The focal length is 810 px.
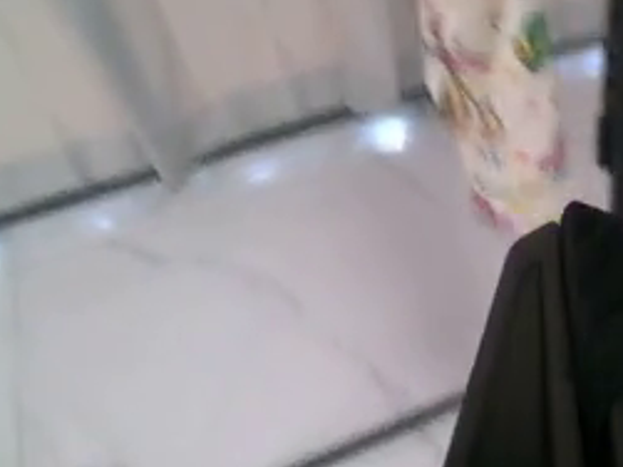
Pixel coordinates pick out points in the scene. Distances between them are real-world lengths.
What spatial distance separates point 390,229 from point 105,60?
54.7 cm

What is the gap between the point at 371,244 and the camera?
4.611 feet

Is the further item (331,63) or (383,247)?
(331,63)

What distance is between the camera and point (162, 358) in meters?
1.339

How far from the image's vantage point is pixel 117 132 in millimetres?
1569

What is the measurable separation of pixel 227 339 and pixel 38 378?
0.962ft

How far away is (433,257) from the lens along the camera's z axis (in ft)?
4.452

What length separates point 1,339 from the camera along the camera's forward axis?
4.735 feet

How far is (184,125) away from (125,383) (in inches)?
19.65

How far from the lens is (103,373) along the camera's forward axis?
53.03 inches

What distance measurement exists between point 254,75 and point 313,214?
29.5 cm

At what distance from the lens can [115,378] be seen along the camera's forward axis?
4.377 ft

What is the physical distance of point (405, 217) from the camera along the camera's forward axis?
143.3cm

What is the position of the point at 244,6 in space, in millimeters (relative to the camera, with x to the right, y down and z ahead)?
(-106, -398, 1490)

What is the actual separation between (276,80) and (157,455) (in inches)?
28.60

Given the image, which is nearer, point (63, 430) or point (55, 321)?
point (63, 430)

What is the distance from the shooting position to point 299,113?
1.615 meters

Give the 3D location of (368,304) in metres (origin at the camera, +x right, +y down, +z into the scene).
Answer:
(0.097, 0.115, 1.322)

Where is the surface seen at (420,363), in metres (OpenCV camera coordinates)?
(0.168, 0.198, 1.219)

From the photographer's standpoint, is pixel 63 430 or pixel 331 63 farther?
pixel 331 63

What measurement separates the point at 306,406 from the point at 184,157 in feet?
1.916
